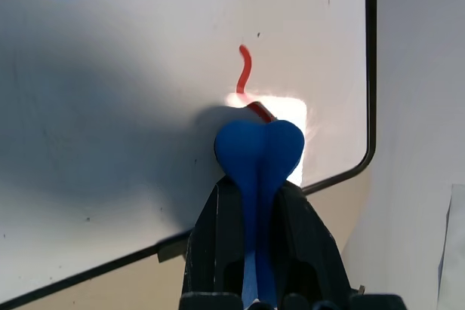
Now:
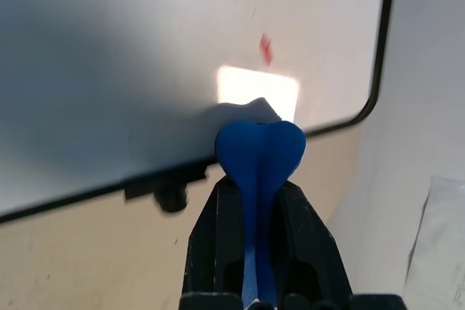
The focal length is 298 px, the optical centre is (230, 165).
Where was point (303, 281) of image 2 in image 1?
on the gripper
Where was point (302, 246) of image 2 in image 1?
on the gripper
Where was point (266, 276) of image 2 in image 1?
on the gripper
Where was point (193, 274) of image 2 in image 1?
on the gripper
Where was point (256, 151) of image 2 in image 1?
moved
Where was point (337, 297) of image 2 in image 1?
on the gripper
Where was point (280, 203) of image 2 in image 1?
on the gripper
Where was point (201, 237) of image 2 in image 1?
on the gripper
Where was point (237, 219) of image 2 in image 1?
on the gripper
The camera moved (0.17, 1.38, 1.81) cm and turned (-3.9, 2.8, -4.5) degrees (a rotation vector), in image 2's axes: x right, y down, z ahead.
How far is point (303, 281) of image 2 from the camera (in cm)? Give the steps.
Match in image 1: it moves with the camera, so can't triangulate
Depth by eye: about 8.2 cm
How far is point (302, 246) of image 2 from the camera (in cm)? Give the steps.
Match in image 1: it moves with the camera, so can't triangulate
Depth by eye: about 8.3 cm
